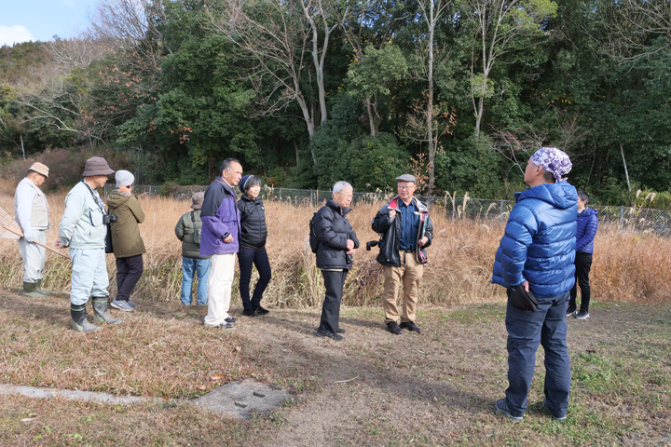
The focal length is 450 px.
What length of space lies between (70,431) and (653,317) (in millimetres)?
7352

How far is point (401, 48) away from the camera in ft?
68.7

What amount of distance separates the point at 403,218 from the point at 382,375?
1902mm

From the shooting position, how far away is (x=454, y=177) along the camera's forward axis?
64.2 feet

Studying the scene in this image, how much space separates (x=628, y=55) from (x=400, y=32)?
30.6 feet

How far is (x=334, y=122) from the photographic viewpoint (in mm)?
23969

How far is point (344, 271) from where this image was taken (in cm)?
522

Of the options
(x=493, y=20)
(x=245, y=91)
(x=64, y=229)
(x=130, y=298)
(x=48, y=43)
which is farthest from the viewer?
(x=48, y=43)

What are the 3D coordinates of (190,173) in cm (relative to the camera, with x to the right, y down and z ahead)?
(-940, -324, 2950)

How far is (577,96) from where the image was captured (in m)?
18.6

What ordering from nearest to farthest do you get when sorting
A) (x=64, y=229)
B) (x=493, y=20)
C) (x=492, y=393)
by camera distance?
(x=492, y=393)
(x=64, y=229)
(x=493, y=20)

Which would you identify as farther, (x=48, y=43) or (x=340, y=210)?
(x=48, y=43)

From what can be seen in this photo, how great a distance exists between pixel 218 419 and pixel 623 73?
2065 cm

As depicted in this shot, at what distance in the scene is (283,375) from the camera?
13.7 feet

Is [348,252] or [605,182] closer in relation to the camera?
[348,252]

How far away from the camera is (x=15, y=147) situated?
4194 cm

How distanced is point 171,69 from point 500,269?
2783 cm

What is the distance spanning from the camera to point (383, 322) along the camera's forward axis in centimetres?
594

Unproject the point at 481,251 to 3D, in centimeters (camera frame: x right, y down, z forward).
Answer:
(261, 51, 814)

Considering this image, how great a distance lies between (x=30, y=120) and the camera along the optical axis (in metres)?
38.0

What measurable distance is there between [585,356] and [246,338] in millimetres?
3590

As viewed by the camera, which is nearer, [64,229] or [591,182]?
[64,229]

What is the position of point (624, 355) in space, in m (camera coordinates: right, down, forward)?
(3.10, 1.41, 4.86)
